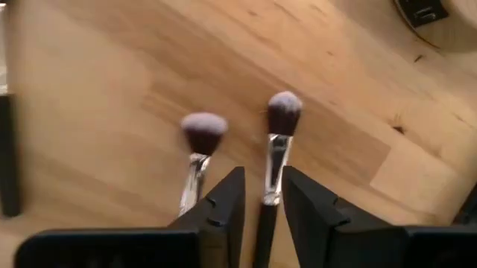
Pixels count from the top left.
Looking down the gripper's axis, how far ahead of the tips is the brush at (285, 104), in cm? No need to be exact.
Looks like 6cm.
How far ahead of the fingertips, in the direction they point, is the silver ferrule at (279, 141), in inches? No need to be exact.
Around 2in to go.
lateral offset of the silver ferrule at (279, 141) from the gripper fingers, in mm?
13mm right, approximately.
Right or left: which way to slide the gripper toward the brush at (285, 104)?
right
